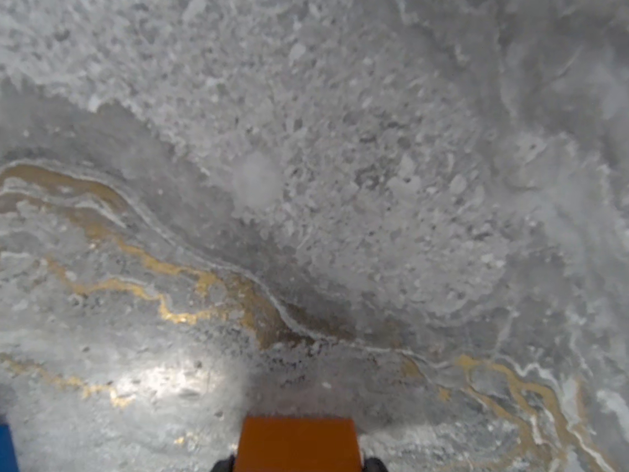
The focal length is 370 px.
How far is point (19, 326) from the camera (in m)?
0.09
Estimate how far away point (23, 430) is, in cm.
10.0
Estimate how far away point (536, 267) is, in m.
0.09
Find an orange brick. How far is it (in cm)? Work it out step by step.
Pixel: (285, 446)
Opposite edges: (238, 445), (358, 448)
Apparent size = √((358 − 238)² + (448 − 445)²) = 120 px
Real size ≈ 2.9 cm
Distance = focal length × real size / apparent size = 370 × 2.9 / 120 = 8.9 cm
